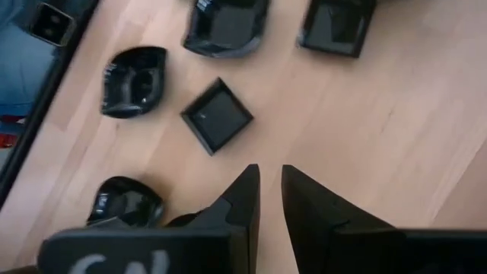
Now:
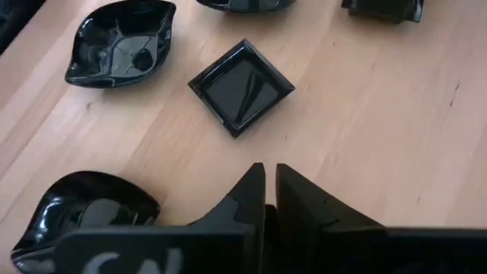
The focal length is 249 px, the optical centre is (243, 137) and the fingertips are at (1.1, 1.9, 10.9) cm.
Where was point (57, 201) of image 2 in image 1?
[106, 195]
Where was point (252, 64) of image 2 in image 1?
[226, 96]
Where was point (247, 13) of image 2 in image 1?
[222, 58]
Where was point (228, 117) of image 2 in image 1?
[209, 137]
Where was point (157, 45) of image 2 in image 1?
[158, 81]
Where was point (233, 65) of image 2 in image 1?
[212, 98]
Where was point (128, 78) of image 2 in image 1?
[140, 110]
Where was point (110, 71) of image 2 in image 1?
[128, 103]
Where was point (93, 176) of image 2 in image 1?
[123, 180]
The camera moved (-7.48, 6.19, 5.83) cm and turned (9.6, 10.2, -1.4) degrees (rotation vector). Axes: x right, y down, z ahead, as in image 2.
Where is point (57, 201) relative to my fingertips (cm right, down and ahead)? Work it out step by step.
In image 1: (106, 195)
Lens distortion: small
With the camera's turn undone = (106, 195) rotated by (-9.6, -10.2, 1.4) degrees = (28, 248)
Parallax in y = 248 - 201 = 47 px
Pixels from centre = 248 - 137 = 111 px
Depth = (focal length × move down - pixels from centre × move ahead) / parallax = (249 × 6.19 - 111 × 5.83) / 47 = (1541.31 - 647.13) / 47 = 894.18 / 47 = 19.0 cm
Right of the camera ≈ -14.4 cm
Down from the camera ≈ 4.9 cm
Offset = (right, down, depth) - fingertips = (-14.4, 4.9, 19.0) - (1.1, 1.9, 10.9) = (-15.5, 3.0, 8.1) cm
Between the fingers? no
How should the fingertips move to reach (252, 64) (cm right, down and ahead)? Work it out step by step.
In image 1: (226, 96)
Lens distortion: small
With the camera's turn undone = (226, 96) rotated by (-9.6, -10.2, 1.4) degrees = (181, 137)
Parallax in y = 137 - 64 = 73 px
Pixels from centre = 137 - 137 = 0 px
Depth = (focal length × move down - pixels from centre × move ahead) / parallax = (249 × 6.19 - 0 × 5.83) / 73 = (1541.31 - 0) / 73 = 1541.31 / 73 = 21.1 cm
Right of the camera = (x - centre x) × depth / focal length = (252 - 243) × 21.1 / 249 = 0.8 cm
Down from the camera = (y - centre y) × depth / focal length = (64 - 137) × 21.1 / 249 = -6.2 cm
Offset = (right, down, depth) - fingertips = (0.8, -6.2, 21.1) - (1.1, 1.9, 10.9) = (-0.3, -8.1, 10.2) cm
Between the fingers? no
